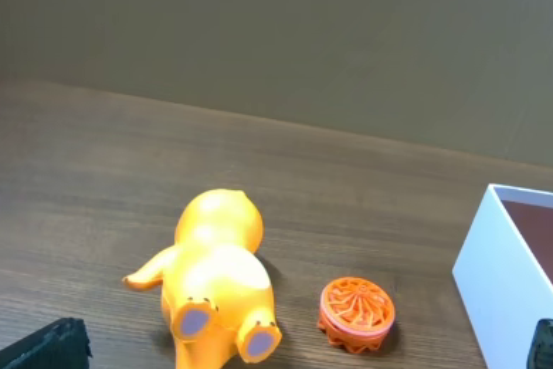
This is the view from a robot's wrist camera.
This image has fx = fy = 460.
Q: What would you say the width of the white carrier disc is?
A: The camera can't see the white carrier disc from here.
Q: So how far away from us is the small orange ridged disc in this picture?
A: 30.9 cm
